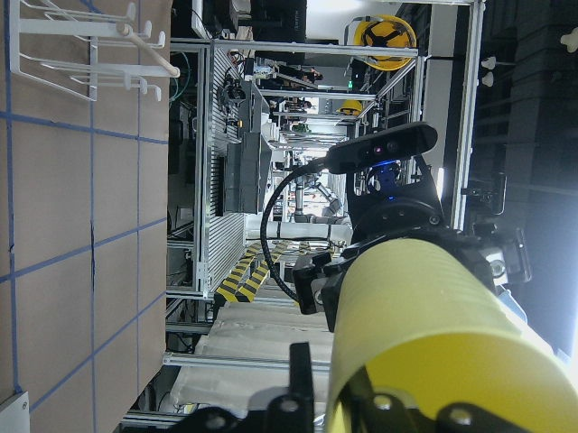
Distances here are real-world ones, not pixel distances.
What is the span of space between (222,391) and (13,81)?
2.05m

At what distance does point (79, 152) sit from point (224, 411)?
82.3 centimetres

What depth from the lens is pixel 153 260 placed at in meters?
1.26

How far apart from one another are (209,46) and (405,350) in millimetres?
1923

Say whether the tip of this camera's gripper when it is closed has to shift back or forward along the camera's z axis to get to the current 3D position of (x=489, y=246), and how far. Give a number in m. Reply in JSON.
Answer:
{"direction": "forward", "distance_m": 0.064}

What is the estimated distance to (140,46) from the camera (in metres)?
0.65

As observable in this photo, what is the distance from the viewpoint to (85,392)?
0.89 meters

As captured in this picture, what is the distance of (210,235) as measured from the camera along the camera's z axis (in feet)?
6.67

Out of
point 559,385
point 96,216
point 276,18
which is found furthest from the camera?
point 276,18

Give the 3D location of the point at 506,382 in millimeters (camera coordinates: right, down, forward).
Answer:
(73, 56, 142)

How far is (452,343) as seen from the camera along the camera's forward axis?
0.14 meters

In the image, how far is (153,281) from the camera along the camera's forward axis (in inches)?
50.02

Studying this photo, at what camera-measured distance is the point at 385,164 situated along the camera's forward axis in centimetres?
31.1

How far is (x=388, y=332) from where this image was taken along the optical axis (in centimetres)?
12.8

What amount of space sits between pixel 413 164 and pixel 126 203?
86.3cm

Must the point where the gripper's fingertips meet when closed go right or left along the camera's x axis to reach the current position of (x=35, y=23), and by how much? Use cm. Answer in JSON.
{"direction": "left", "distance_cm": 38.1}

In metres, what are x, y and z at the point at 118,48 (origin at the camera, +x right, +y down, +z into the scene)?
(-0.387, -0.382, 0.938)

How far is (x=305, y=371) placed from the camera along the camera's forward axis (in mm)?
135

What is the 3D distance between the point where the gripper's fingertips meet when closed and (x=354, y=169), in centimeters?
18.2

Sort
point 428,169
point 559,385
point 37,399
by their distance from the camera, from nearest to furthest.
point 559,385, point 428,169, point 37,399

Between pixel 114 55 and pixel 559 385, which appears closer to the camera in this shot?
pixel 559 385

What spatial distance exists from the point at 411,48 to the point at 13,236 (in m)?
1.66

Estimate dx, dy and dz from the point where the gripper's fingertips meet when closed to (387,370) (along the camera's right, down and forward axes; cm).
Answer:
(2.6, 0.3, 0.7)

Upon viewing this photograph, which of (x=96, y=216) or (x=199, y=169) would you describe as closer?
(x=96, y=216)

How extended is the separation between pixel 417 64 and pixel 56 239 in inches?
65.28

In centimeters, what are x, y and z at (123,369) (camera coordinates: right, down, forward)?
(-43.3, 39.0, 107.9)
